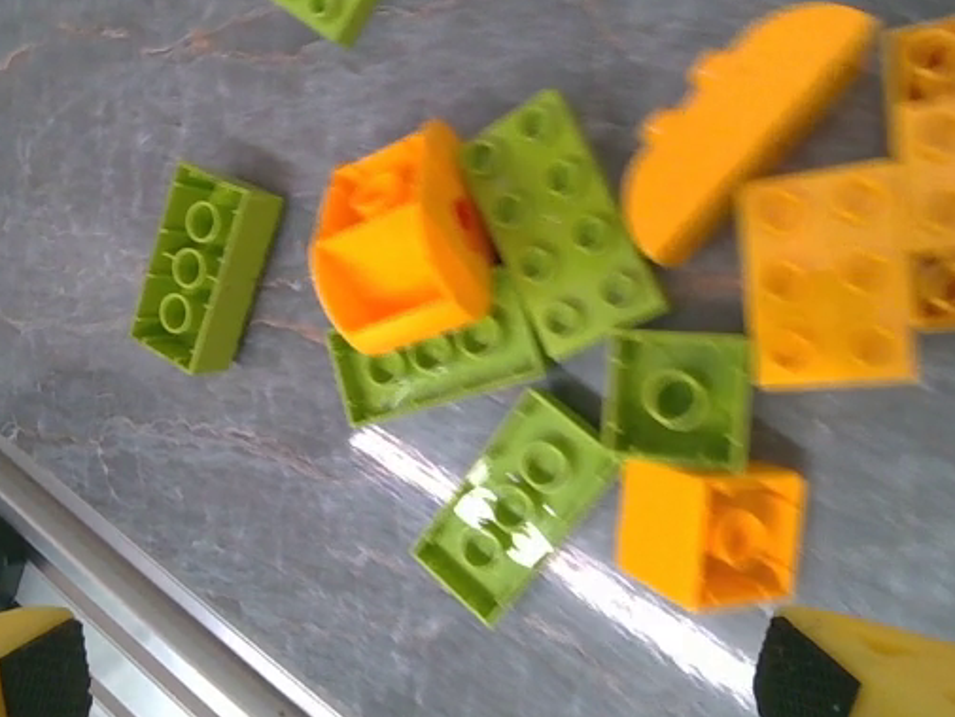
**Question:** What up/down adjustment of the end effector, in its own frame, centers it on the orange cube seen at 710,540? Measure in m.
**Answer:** 0.042 down

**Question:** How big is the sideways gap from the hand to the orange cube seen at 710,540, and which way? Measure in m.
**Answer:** 0.069 to the right

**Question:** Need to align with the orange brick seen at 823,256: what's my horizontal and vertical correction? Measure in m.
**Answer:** 0.090 to the right, 0.022 up

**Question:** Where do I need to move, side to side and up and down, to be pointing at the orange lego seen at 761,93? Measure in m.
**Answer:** 0.073 to the right, 0.056 up

